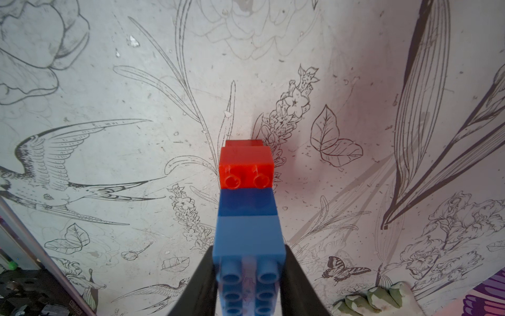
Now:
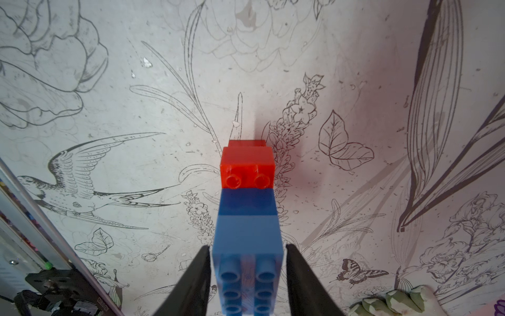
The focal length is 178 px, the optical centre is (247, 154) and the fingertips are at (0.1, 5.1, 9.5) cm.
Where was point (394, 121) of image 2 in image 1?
[383, 118]
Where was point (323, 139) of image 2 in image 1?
[315, 134]
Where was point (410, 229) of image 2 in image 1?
[393, 227]
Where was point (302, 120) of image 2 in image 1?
[295, 114]
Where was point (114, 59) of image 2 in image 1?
[96, 35]
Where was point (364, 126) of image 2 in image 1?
[355, 123]
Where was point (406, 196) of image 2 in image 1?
[391, 194]
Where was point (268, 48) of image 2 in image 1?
[264, 35]
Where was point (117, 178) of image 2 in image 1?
[96, 169]
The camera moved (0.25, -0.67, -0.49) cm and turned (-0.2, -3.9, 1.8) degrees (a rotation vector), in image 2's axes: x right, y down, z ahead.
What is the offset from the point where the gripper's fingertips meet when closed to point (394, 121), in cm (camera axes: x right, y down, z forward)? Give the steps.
In image 1: (383, 118)
Lens distortion: small
With the camera's turn undone = (383, 118) rotated by (0.2, 3.9, -1.8) degrees = (402, 111)
Shift in y = 111 - 121 = -10 px
Pixels from centre = 111 - 154 = -43 px
Depth = (focal length * move down - pixels from centre * move ahead) / shift = (178 * (-0.67) - (-43) * (-0.49)) / (-10) = (-119.26 - 21.07) / (-10) = -140.33 / (-10) = 14.0 cm
Right of the camera = (x - centre x) * depth / focal length = (394 - 247) * 14.0 / 178 = 11.6 cm
Down from the camera = (y - centre y) * depth / focal length = (121 - 154) * 14.0 / 178 = -2.6 cm
Offset = (right, down, depth) - fingertips = (11.6, -2.6, 14.0) - (0.1, 5.1, 9.5) = (11.5, -7.7, 4.5) cm
If I closed now, would that point be between the fingertips? no
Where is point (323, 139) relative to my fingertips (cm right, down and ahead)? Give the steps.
In image 1: (315, 134)
Lens distortion: small
With the camera's turn undone = (315, 134) rotated by (0.2, 3.9, -1.8) degrees = (329, 130)
Shift in y = 130 - 139 = -9 px, too small to triangulate
Estimated depth ~ 15.8 cm
Right of the camera = (x - centre x) * depth / focal length = (323 - 247) * 15.8 / 178 = 6.7 cm
Down from the camera = (y - centre y) * depth / focal length = (139 - 154) * 15.8 / 178 = -1.3 cm
Offset = (right, down, depth) - fingertips = (6.7, -1.3, 15.8) - (0.1, 5.1, 9.5) = (6.6, -6.4, 6.3) cm
If I closed now, would that point be between the fingertips? no
